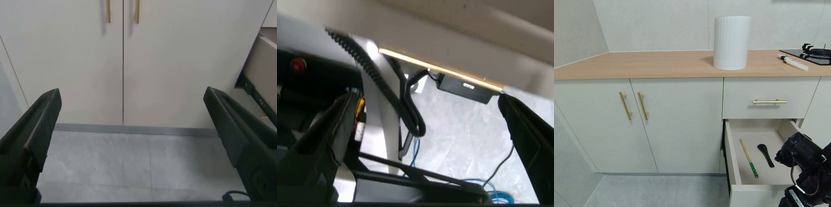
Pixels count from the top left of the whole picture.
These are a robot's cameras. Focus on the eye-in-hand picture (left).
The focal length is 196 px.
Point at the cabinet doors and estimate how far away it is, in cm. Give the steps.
Position in the image: (120, 53)
Edges: (10, 59), (122, 59)
Apparent size = 122 - 10 = 112 px
True size: about 39.0 cm
Depth = focal length * true size / apparent size = 196 * 39.0 / 112 = 68.2 cm
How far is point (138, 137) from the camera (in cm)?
96.4
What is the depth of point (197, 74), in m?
0.693
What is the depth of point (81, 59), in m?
0.675
